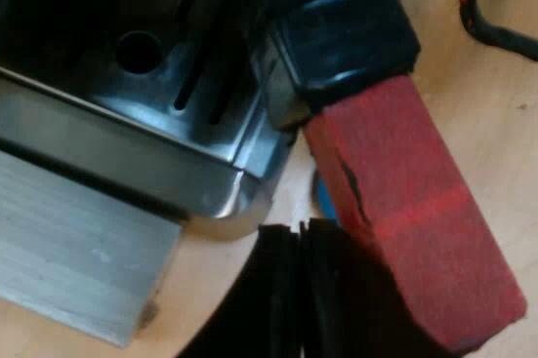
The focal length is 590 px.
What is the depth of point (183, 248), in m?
0.289
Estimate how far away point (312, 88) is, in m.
0.108
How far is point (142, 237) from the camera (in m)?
0.237
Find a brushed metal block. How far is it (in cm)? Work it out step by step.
Position in the image: (48, 241)
Opposite edges: (21, 305), (72, 181)
Size in pixels = √((72 - 21)² + (305 - 181)²) = 134 px
True size ≈ 5.0 cm
Depth = focal length × true size / size in pixels = 590 × 5.0 / 134 = 22.0 cm
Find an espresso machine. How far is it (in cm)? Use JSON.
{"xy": [106, 153], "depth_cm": 24.2}
